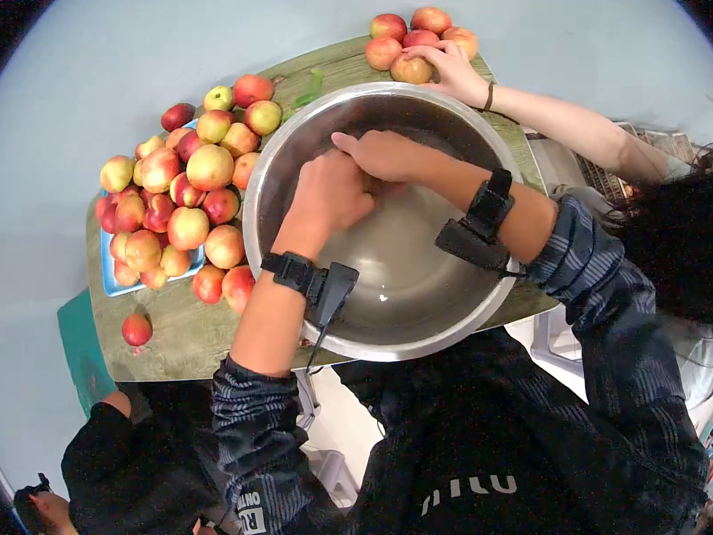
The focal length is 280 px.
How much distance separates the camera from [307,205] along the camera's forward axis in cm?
30.0

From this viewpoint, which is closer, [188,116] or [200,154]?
[200,154]

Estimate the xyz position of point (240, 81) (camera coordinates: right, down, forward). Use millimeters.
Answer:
(-213, -341, 382)

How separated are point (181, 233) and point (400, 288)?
0.335m

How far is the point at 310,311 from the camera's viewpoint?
296 millimetres

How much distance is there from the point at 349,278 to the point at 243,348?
0.136m

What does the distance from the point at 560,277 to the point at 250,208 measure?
1.190 feet

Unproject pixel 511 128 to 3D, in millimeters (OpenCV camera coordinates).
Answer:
(256, -238, 362)

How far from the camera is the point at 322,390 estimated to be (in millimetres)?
1255

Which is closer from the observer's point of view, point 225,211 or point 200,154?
point 200,154

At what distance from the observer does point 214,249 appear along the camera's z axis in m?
0.390

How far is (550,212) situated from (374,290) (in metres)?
0.248

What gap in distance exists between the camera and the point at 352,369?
523 millimetres

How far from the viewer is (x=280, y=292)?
0.272m

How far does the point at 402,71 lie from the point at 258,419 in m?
0.499

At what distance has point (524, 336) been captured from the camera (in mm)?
1066

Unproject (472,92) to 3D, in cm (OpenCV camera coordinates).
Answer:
(17.1, -26.6, 32.3)

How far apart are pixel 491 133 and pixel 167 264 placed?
52.3 cm

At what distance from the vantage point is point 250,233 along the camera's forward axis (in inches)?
12.90

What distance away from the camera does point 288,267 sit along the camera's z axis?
27.7 centimetres
